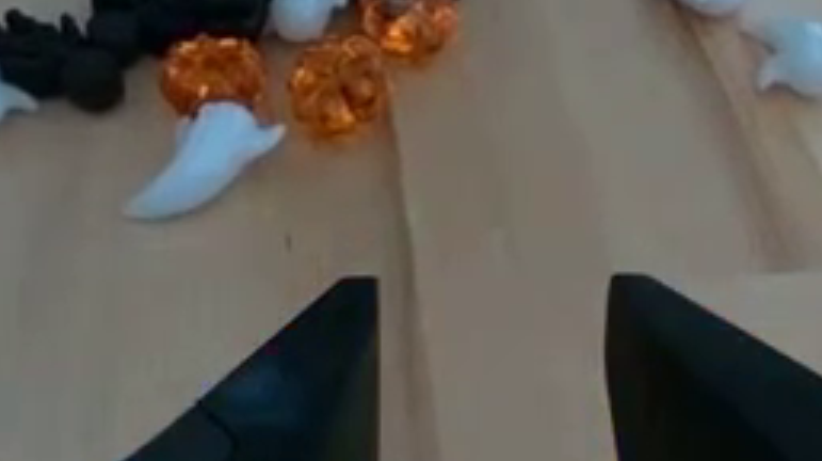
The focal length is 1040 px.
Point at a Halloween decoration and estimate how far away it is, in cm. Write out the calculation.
Pixel: (222, 59)
Edges: (161, 76), (263, 76)
Size in the image = 263 − 161 = 102 px
True size ≈ 2.2 cm
Distance = focal length × true size ÷ size in the image = 1040 × 2.2 ÷ 102 = 22.4 cm
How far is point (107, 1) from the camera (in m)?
0.242
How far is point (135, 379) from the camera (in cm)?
18.0
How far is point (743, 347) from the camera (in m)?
0.087
